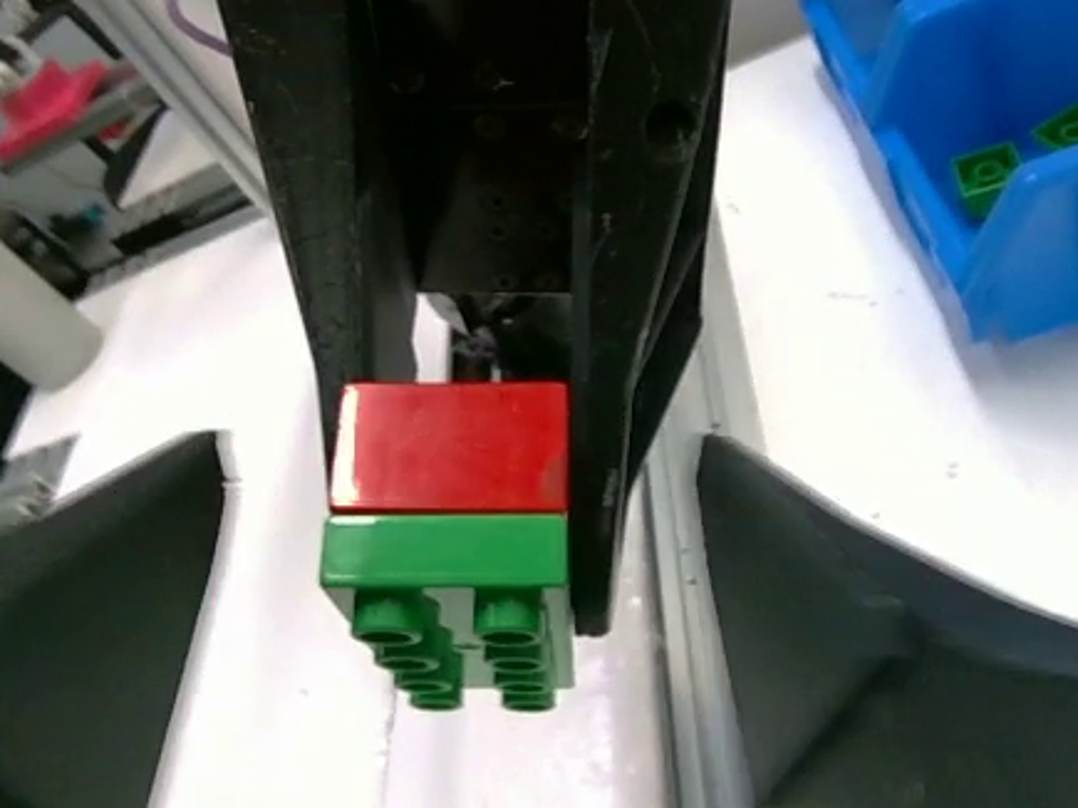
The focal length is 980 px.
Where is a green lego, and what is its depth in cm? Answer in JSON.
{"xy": [459, 608], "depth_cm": 12.8}
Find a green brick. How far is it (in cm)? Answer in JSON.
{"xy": [982, 174], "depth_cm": 53.0}
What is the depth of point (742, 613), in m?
0.12
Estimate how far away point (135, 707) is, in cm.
11.2
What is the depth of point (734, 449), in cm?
13.5
